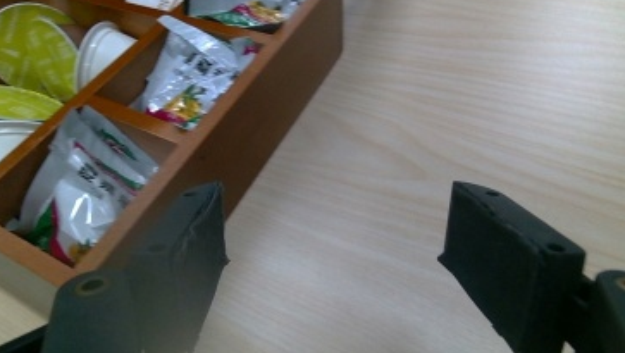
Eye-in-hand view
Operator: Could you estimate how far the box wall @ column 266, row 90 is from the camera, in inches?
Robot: 7 in from the camera.
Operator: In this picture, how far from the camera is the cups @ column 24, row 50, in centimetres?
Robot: Somewhere near 22 cm.
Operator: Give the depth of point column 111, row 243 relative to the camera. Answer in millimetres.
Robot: Looks like 118 mm.
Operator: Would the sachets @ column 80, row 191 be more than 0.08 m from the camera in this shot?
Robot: Yes.
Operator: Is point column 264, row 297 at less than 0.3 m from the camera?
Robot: Yes.
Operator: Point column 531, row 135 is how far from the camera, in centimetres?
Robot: Point column 531, row 135 sits about 19 cm away.
